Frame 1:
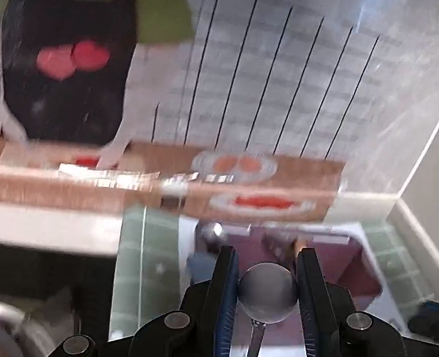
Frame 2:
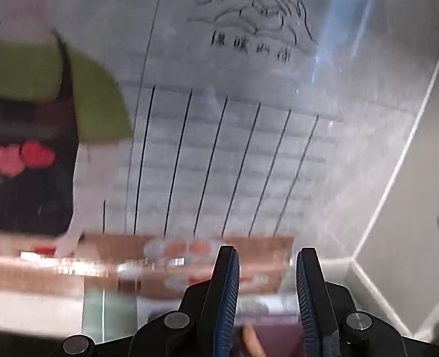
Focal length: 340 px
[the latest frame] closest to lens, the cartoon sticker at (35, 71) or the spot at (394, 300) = cartoon sticker at (35, 71)
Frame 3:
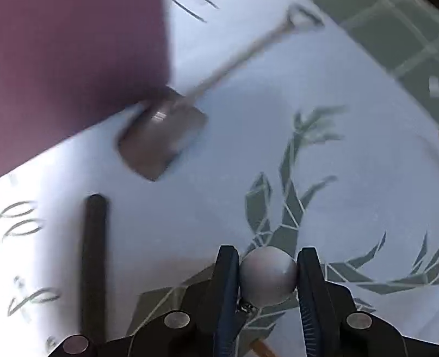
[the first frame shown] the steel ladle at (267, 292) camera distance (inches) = 4.3
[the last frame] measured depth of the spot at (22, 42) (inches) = 4.1
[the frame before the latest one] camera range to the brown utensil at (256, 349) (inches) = 13.3
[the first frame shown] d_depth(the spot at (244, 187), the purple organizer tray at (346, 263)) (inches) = 4.2
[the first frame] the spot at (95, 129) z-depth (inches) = 15.3
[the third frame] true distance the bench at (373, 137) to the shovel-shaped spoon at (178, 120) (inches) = 4.0
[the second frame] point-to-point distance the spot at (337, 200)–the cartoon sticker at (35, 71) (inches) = 17.3
